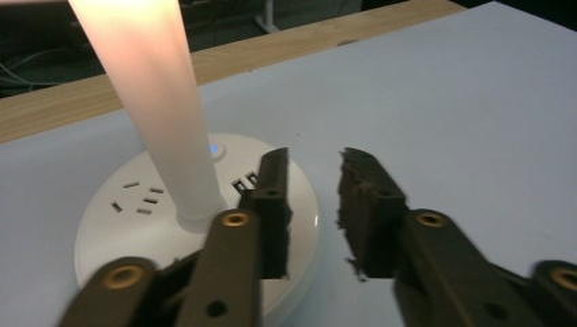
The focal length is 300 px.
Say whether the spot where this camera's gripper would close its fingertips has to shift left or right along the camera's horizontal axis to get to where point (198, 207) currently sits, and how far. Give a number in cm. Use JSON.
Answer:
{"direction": "left", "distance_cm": 4.9}

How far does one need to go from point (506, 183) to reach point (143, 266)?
0.232 m

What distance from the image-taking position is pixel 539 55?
0.324m

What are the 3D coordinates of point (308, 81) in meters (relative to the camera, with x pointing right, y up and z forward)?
(0.018, 0.077, 0.275)

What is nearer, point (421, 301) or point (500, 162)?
point (421, 301)

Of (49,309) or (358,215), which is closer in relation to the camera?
(358,215)

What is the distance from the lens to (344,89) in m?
0.268

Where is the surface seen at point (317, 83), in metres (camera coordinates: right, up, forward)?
(0.027, 0.074, 0.273)

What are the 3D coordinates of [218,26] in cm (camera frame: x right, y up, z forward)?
(-37.6, 73.3, 157.4)

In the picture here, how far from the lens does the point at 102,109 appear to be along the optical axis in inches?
10.50

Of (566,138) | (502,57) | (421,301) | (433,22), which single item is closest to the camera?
(421,301)

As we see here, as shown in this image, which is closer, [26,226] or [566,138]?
[26,226]

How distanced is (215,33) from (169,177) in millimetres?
1599

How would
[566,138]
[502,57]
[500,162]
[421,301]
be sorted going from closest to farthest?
[421,301] < [500,162] < [566,138] < [502,57]

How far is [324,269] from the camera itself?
6.28 inches

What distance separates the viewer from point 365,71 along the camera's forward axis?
0.950ft

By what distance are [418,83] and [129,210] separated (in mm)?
261

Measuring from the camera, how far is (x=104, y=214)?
143 millimetres

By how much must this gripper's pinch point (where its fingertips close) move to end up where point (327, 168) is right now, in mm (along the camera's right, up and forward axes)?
(17, 4, 93)

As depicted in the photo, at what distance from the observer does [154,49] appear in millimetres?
75

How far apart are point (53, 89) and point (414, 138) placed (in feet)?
1.115

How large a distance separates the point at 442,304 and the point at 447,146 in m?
0.200

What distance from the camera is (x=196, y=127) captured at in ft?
0.332

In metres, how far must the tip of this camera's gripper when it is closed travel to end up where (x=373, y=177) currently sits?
0.031

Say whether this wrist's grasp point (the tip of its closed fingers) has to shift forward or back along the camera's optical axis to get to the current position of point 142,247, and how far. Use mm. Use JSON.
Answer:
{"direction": "forward", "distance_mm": 19}

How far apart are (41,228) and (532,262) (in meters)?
0.284

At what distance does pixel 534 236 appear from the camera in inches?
6.98
